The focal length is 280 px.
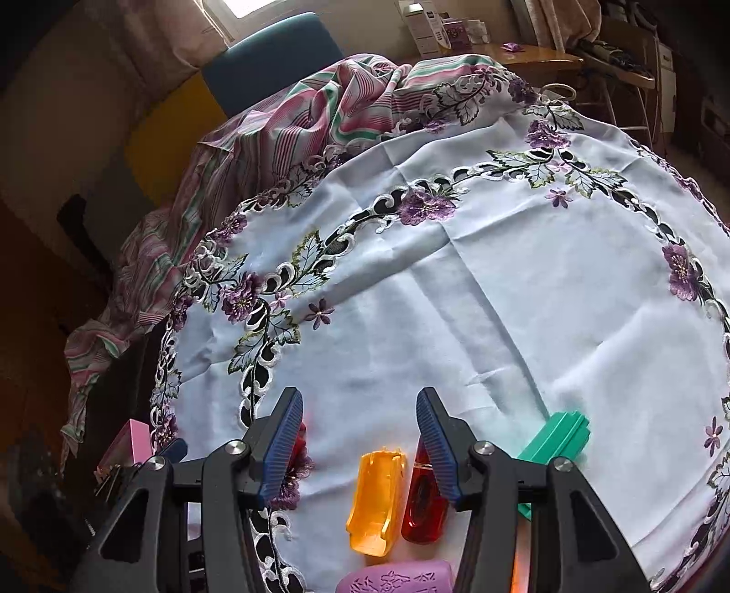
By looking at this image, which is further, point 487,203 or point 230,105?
point 230,105

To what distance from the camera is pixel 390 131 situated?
32.0 cm

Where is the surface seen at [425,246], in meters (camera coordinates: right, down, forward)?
(0.060, -0.064, 0.238)

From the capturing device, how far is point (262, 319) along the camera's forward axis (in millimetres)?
278

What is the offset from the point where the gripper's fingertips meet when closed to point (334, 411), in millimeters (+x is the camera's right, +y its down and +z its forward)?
(-19, 33, 72)

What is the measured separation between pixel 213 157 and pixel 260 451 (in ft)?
2.12

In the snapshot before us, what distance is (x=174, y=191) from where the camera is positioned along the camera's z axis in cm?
67.7

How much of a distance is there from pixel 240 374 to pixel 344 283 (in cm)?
13.5

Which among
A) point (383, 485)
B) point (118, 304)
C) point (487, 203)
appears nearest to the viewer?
point (383, 485)

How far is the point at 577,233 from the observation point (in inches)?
7.14

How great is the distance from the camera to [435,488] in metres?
0.13

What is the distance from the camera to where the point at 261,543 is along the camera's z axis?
0.16 metres

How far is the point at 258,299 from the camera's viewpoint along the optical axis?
0.30 m

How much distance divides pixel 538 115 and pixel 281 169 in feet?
1.30

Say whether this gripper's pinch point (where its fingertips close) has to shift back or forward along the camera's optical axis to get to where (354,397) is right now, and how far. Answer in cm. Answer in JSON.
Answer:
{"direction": "forward", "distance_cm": 7.2}

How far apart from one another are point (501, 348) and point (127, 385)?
0.57 metres

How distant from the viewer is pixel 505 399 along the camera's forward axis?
156 mm

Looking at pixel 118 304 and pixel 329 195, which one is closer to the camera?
pixel 329 195

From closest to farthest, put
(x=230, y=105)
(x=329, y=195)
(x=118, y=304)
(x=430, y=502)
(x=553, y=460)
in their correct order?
1. (x=553, y=460)
2. (x=430, y=502)
3. (x=329, y=195)
4. (x=230, y=105)
5. (x=118, y=304)

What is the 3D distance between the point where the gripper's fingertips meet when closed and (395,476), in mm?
65

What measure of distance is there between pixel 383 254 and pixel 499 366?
141 mm

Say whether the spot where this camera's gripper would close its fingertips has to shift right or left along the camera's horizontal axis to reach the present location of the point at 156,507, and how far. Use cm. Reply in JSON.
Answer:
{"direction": "left", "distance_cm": 5.2}

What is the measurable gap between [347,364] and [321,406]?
1.53 inches

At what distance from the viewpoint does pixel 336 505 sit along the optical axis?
0.534ft

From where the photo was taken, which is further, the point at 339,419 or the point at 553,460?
the point at 339,419

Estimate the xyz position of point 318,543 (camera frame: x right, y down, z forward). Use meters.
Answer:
(-0.029, 0.160, 0.150)

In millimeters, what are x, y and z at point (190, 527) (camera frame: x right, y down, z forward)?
(-167, 208, 184)
